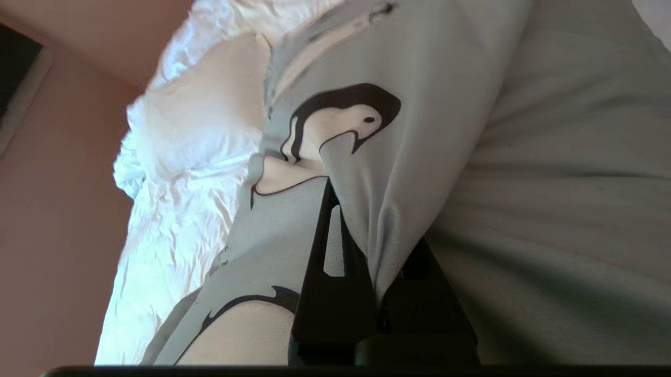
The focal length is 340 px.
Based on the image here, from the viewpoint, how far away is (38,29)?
7.744 ft

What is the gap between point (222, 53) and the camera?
1073 millimetres

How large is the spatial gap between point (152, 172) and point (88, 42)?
1908 millimetres

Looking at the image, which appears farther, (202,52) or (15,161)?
(15,161)

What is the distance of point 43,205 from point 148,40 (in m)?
1.38

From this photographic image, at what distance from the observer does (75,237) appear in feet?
6.86

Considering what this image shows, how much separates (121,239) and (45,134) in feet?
2.70

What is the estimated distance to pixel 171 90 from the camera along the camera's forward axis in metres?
1.17

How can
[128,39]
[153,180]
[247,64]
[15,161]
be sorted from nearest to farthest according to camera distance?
[247,64], [153,180], [15,161], [128,39]

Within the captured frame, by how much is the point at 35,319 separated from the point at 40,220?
0.56 m

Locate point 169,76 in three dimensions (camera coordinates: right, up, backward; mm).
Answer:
(-710, 484, -1429)

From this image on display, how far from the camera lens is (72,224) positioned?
210.4 centimetres

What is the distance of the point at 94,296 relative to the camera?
2.04 m

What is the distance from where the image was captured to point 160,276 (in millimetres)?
1146

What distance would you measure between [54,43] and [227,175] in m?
2.43

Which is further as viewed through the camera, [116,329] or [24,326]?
[24,326]

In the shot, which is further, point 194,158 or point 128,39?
point 128,39

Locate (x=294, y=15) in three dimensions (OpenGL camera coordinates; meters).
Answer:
(-0.124, 0.513, -0.986)

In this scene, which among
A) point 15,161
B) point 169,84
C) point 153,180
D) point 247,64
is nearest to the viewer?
point 247,64

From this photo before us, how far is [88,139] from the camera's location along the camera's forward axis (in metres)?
2.38

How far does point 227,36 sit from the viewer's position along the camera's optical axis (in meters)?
1.16

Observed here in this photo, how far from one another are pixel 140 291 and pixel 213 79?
78.7 centimetres

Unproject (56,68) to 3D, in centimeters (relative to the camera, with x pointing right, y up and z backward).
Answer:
(-200.4, 87.2, -240.2)
